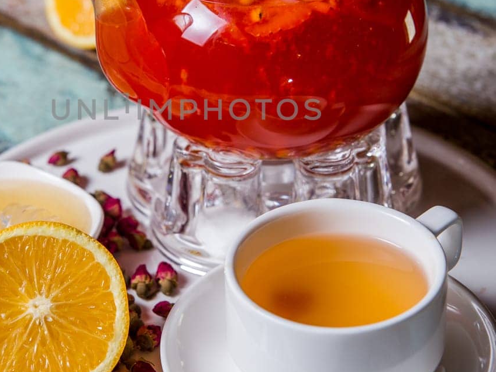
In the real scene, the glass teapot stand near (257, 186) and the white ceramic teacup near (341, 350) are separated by 149 millimetres, point to point.
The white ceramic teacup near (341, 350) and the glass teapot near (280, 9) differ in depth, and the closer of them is the white ceramic teacup.
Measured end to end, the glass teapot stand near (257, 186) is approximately 135 millimetres.
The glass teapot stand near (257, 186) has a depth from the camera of 700 millimetres.
